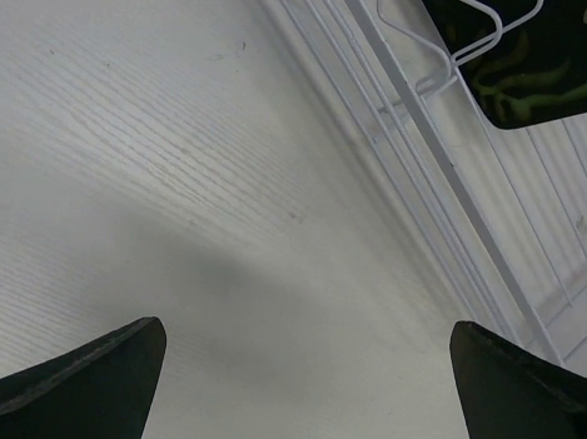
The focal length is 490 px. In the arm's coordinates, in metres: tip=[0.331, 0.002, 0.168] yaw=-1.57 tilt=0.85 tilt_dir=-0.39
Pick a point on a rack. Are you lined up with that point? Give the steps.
Rack: at (548, 224)
Where the gripper would land if it went straight down: (216, 273)
Offset right in the image ~ 0.251 m
Offset up in the image ~ 0.028 m
Image right, in the arm's axes = (cos(yaw), sin(yaw)) = (cos(-1.57), sin(-1.57)) = (0.001, -1.000)
Image up, in the arm's axes = (-sin(yaw), cos(yaw)) = (1.000, 0.001)
Move = offset right * image right + offset up * image up = 0.251 * (0.001, -1.000) + 0.028 * (1.000, 0.001) = (0.028, -0.251) m
Goal = tip + move = (0.331, 0.002) + (0.028, -0.251) = (0.359, -0.249) m
Distance to move = sqrt(0.028**2 + (-0.251)**2) = 0.253 m
Lined up (within 0.02 m)? 0.253 >= 0.02, so no
